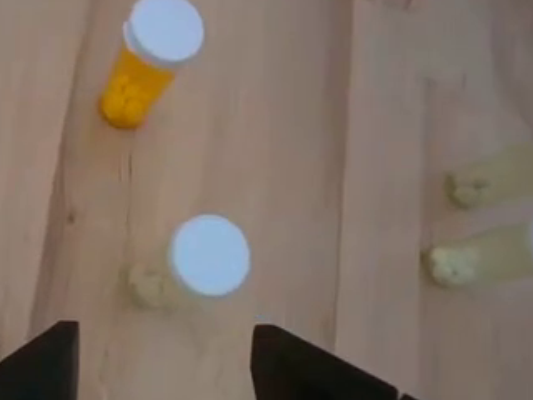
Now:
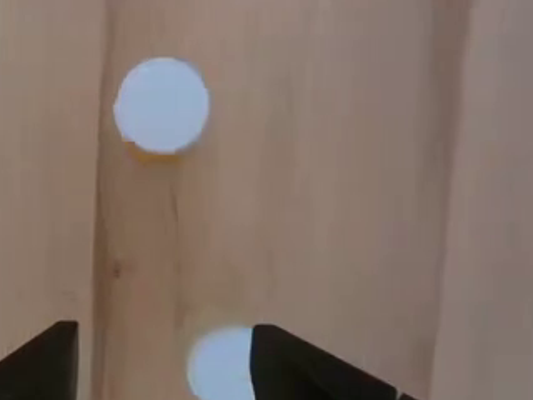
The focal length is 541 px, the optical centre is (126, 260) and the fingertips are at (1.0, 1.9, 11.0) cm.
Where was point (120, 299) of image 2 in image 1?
[71, 243]
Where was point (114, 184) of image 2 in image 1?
[77, 140]
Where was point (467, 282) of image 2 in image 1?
[357, 271]
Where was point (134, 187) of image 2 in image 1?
[94, 147]
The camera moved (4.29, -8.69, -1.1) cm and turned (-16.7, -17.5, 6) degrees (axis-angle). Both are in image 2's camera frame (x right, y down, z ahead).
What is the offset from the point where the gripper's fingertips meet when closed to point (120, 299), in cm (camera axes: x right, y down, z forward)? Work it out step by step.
In image 1: (71, 243)
Lens distortion: small
Without the rotation = (71, 243) rotated by (16.7, 17.5, -6) degrees = (230, 74)
Disparity in y = 74 - 299 = -225 px
Pixels from centre = 74 - 260 = -186 px
Depth = (focal length × move down - pixels from centre × move ahead) / disparity = (541 × (-8.69) - (-186) × (-1.1)) / (-225) = (-4701.29 - 204.6) / (-225) = -4905.89 / (-225) = 21.8 cm
Right of the camera = (x - centre x) × depth / focal length = (120 - 126) × 21.8 / 541 = -0.2 cm
Down from the camera = (y - centre y) × depth / focal length = (299 - 260) × 21.8 / 541 = 1.6 cm
From the fingertips = (right, down, depth) - fingertips = (-0.2, 1.6, 21.8) - (1.0, 1.9, 11.0) = (-1.2, -0.3, 10.8) cm
Would the fingertips close on that exact spot? no
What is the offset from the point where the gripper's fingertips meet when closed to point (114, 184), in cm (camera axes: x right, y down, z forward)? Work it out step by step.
In image 1: (77, 140)
Lens distortion: small
Without the rotation = (77, 140) rotated by (16.7, 17.5, -6) degrees = (226, -50)
Disparity in y = -50 - 184 = -234 px
Pixels from centre = -50 - 260 = -310 px
Depth = (focal length × move down - pixels from centre × move ahead) / disparity = (541 × (-8.69) - (-310) × (-1.1)) / (-234) = (-4701.29 - 341) / (-234) = -5042.29 / (-234) = 21.5 cm
Right of the camera = (x - centre x) × depth / focal length = (114 - 126) × 21.5 / 541 = -0.5 cm
Down from the camera = (y - centre y) × depth / focal length = (184 - 260) × 21.5 / 541 = -3.0 cm
From the fingertips = (right, down, depth) - fingertips = (-0.5, -3.0, 21.5) - (1.0, 1.9, 11.0) = (-1.5, -4.9, 10.5) cm
Would the fingertips close on that exact spot? no
